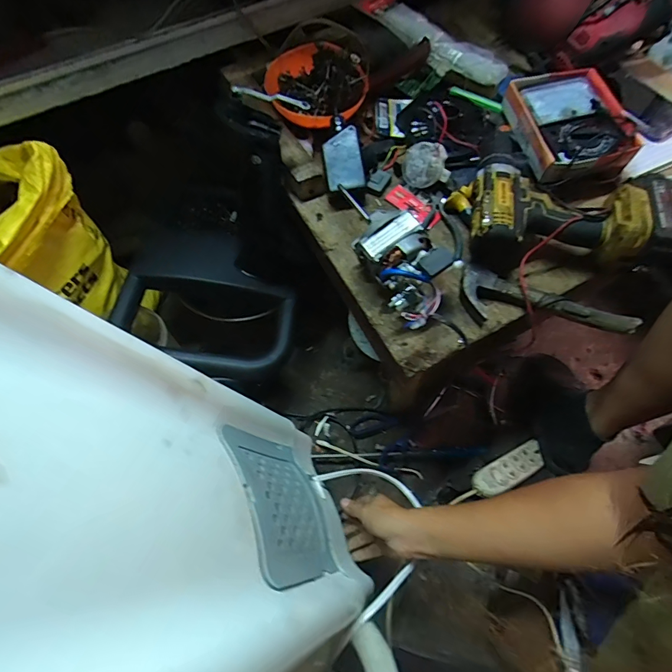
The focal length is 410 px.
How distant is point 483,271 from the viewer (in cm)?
50.1

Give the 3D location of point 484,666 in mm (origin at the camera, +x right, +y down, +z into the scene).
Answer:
(221, 493, 608)

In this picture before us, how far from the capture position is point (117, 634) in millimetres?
177

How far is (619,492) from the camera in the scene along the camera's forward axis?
0.35 meters

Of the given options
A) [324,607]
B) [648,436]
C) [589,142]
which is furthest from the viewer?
[648,436]

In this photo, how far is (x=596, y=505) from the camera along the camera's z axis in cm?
36.1

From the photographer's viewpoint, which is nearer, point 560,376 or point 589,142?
point 589,142

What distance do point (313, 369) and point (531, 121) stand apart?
0.56 m

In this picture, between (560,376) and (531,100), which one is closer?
(531,100)

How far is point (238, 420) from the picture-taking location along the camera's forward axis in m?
0.44

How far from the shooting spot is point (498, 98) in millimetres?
632

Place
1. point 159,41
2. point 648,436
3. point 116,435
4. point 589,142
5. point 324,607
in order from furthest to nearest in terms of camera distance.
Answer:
point 648,436, point 159,41, point 589,142, point 324,607, point 116,435

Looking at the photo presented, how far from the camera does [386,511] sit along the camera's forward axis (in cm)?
51.2

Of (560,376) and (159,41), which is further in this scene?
(560,376)

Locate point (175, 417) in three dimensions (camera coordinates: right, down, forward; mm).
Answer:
(-127, 64, 320)

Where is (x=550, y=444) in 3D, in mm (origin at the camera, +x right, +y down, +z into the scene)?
(363, 185, 694)

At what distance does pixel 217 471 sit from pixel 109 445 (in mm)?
119

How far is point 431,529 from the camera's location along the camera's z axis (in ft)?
1.52

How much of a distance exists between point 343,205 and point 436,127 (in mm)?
173

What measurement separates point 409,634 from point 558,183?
2.283 ft

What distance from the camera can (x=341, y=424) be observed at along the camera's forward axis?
0.78m

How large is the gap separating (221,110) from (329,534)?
535 mm

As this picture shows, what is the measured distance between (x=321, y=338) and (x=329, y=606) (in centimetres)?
53.6
